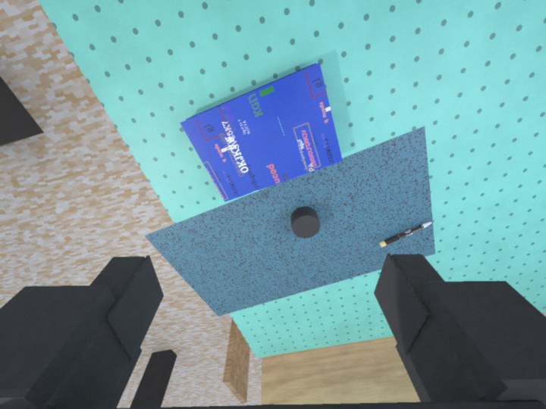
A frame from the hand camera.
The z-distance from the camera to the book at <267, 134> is 11.8 inches.
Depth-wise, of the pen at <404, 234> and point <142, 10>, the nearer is point <142, 10>.
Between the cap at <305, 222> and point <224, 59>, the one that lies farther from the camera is the cap at <305, 222>.
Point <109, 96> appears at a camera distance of 11.7 inches.
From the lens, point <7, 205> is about 55.6 inches away.
